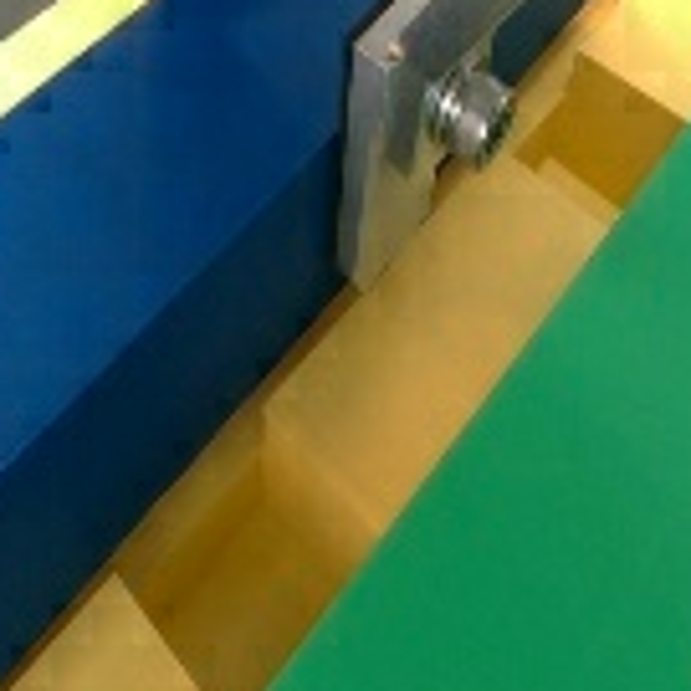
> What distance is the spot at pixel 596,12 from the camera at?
20.5 cm
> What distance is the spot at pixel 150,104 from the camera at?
12.8 cm
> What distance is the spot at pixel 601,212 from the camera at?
19.8 cm
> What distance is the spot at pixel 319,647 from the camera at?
9.1 cm
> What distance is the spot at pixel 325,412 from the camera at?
13.8 cm
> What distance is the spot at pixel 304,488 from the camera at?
13.9 cm
